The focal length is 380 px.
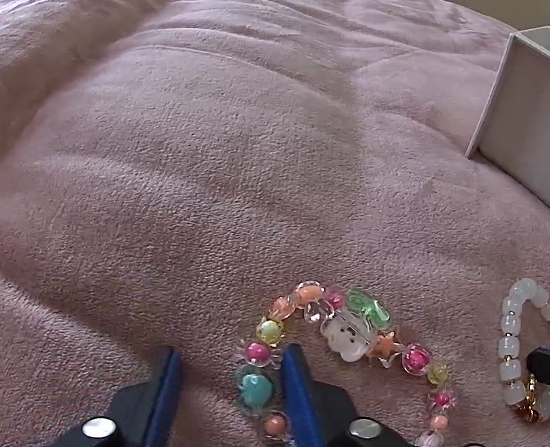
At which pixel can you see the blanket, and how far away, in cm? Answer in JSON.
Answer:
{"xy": [97, 182], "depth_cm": 14.7}

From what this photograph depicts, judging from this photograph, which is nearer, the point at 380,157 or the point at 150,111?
the point at 150,111

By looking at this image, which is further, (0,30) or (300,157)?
(0,30)

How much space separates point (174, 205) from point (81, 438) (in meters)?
0.098

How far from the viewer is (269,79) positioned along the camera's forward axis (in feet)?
0.760

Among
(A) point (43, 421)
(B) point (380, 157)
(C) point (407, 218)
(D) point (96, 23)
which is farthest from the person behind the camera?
(D) point (96, 23)

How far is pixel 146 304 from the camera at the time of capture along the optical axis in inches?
4.59

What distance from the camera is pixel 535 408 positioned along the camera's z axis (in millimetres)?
126

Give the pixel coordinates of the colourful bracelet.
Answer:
(346, 350)

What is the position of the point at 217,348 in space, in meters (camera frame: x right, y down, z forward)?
(-0.018, 0.039, 0.113)

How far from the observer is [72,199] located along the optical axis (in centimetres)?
14.0

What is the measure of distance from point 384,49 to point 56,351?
0.367 meters

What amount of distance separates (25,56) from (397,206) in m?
0.251

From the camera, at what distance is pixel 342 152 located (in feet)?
0.660

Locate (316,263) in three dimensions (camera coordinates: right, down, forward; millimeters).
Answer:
(16, 15, 145)

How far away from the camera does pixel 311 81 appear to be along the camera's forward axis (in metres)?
0.250

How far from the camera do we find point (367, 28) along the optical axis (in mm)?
383

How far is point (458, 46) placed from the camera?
0.419 m

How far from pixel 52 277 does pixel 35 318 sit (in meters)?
0.016
